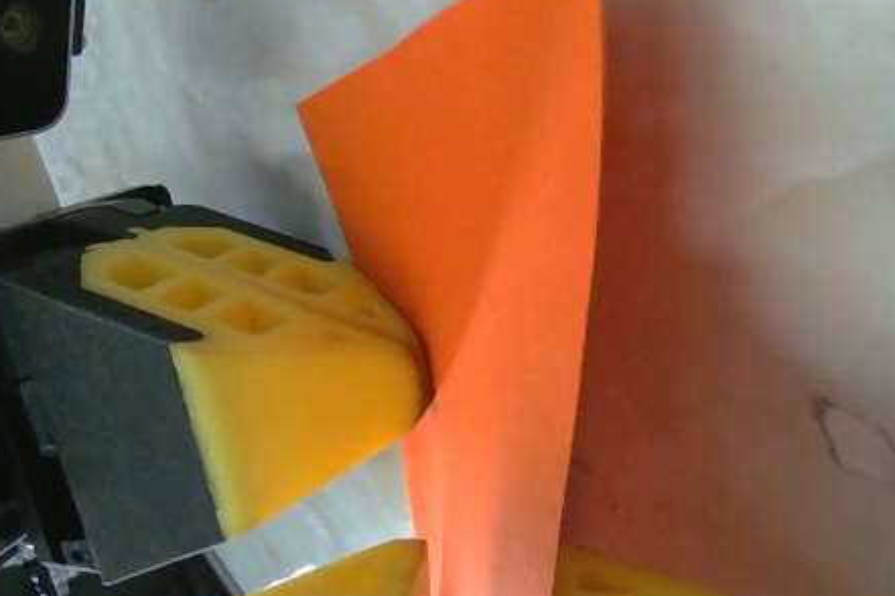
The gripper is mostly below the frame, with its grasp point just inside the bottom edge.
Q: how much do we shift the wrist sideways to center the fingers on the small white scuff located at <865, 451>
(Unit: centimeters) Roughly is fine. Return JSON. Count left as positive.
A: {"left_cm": -4}
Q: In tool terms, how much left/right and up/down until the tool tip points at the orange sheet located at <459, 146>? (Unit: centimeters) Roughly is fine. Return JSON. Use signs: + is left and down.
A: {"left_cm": 0, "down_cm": -4}
